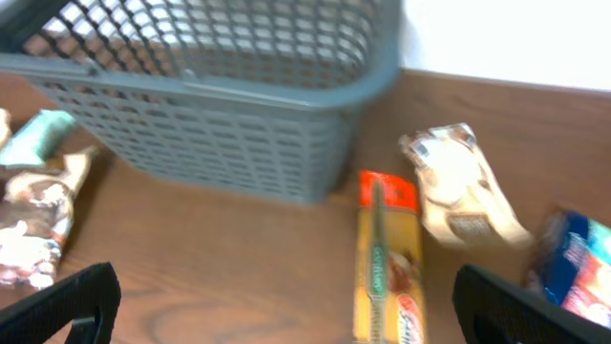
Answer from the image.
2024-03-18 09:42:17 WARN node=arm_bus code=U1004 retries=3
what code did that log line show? U1004
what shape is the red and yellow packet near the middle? it's a long, narrow rectangle.
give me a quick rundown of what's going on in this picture a grey-blue plastic basket with slotted sides sits on a brown wooden-looking surface, with several colourful packets scattered around it. two dark gripper fingers poke in at the bottom corners, and the whole view is a bit blurry.
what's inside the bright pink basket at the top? the basket isn't pink, it's a greyish blue, and i can't see anything in it from here.
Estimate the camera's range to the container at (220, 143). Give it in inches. 13.8 inches
